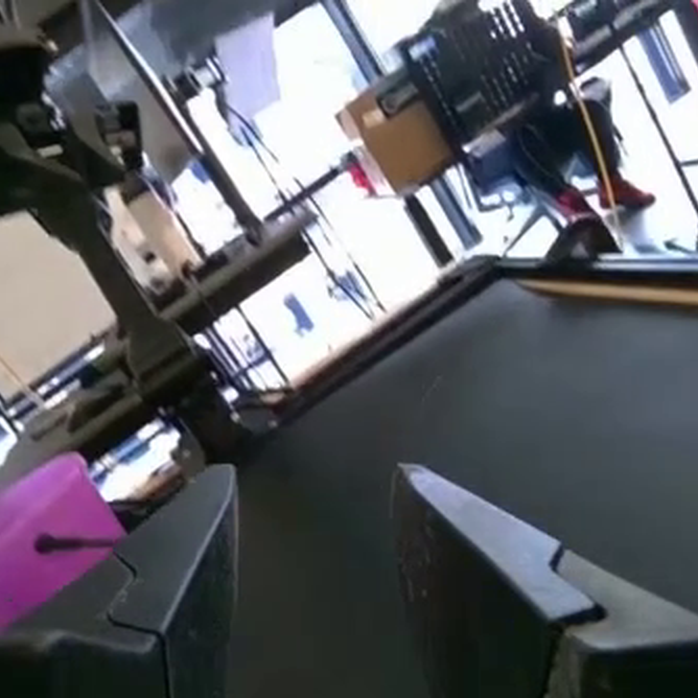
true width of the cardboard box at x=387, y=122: 27.6 cm.
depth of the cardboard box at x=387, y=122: 231.6 cm.
